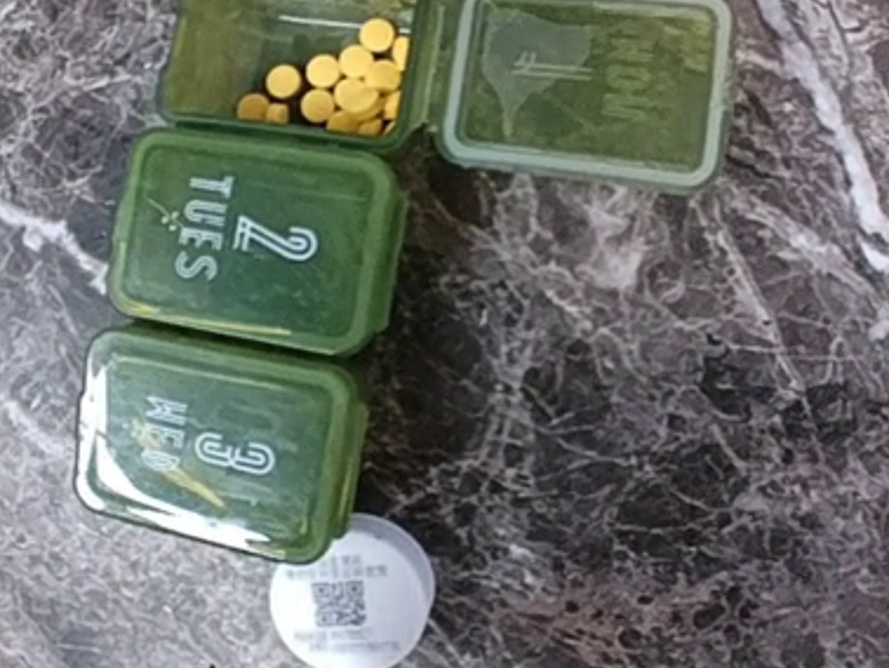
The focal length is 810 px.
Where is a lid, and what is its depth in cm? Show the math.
Position in the image: (212, 441)
Endpoints: (198, 538), (237, 346)
Apparent span = sqrt((237 - 198)^2 + (538 - 346)^2) = 196 px
True span ≈ 2.8 cm
Depth = focal length * true span / apparent span = 810 * 2.8 / 196 = 11.6 cm
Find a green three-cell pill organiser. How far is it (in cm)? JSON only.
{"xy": [259, 229], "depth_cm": 11.0}
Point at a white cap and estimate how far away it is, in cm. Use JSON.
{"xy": [349, 610], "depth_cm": 12.0}
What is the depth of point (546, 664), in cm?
12.7
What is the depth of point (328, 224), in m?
0.109
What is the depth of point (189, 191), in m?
0.111
